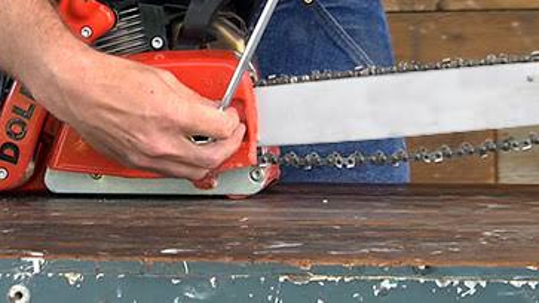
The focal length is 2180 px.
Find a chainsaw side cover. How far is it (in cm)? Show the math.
Location: (192, 76)
Opposite edges: (48, 167), (250, 79)
Size in pixels = √((250 - 48)² + (167 - 79)²) = 220 px
Actual size ≈ 20.3 cm
Depth = focal length · actual size / size in pixels = 2180 · 20.3 / 220 = 201.2 cm
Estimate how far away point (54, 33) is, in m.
1.97
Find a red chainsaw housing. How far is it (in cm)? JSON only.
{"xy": [39, 131], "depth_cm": 212.0}
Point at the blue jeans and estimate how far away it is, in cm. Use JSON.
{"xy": [321, 49], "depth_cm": 226.1}
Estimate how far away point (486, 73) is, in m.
2.00
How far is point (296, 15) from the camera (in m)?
2.26
